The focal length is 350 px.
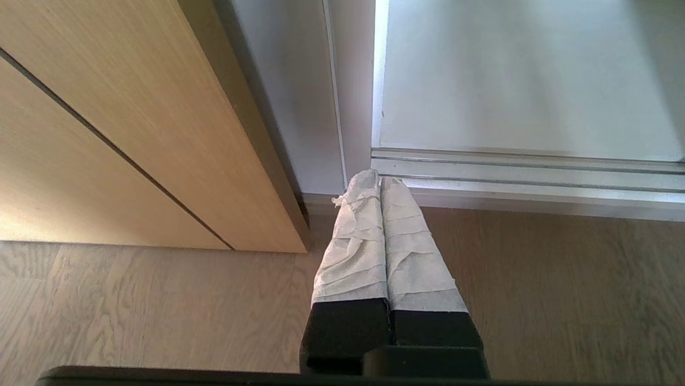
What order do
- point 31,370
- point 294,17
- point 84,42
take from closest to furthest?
point 84,42
point 294,17
point 31,370

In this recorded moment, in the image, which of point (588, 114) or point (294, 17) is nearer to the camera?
point (294, 17)

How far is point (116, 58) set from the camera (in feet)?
0.882

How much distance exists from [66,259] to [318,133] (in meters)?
0.638

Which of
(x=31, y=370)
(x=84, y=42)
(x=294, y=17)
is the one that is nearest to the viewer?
(x=84, y=42)

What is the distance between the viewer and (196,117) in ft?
1.081

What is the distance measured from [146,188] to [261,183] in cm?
16.9

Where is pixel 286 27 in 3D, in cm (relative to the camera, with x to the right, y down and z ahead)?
(-6.2, -17.8, 37.2)

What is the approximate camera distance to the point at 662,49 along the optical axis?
872 millimetres

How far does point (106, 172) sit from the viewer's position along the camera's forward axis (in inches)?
17.58

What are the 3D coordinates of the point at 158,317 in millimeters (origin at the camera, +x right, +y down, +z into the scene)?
(-370, 241, 699)

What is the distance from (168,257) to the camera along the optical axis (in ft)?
2.458

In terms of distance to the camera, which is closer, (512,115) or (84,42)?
(84,42)

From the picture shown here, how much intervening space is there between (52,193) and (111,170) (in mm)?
160

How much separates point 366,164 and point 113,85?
16.38 inches

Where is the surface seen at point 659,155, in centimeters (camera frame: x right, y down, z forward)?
(66.9, -8.7, 75.1)

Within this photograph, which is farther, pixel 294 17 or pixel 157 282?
pixel 157 282

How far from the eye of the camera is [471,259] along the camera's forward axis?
0.743 meters

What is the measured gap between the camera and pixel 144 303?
71.2 cm

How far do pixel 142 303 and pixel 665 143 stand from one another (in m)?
1.150

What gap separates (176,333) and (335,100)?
0.548 m

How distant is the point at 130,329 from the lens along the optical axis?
0.692 meters

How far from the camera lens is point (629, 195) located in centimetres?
71.7
